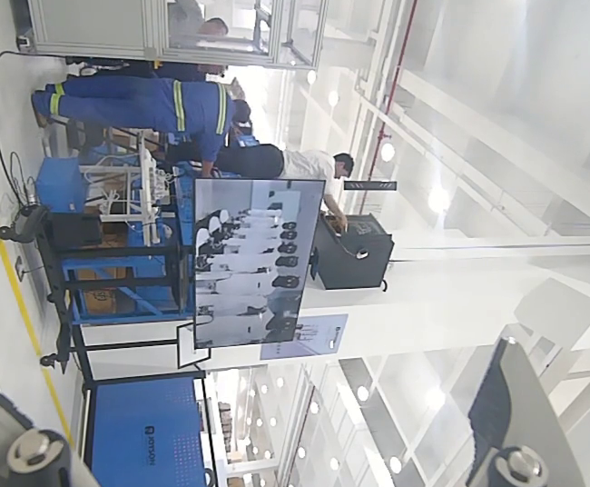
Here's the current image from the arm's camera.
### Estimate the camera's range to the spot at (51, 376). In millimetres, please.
It's about 2909 millimetres away.

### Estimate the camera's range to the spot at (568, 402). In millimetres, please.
It's about 6041 millimetres away.

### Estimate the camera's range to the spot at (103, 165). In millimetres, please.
It's about 3742 millimetres away.

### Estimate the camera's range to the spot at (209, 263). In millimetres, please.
It's about 2928 millimetres away.

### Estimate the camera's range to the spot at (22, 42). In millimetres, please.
It's about 2941 millimetres away.

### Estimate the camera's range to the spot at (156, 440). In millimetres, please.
It's about 3511 millimetres away.

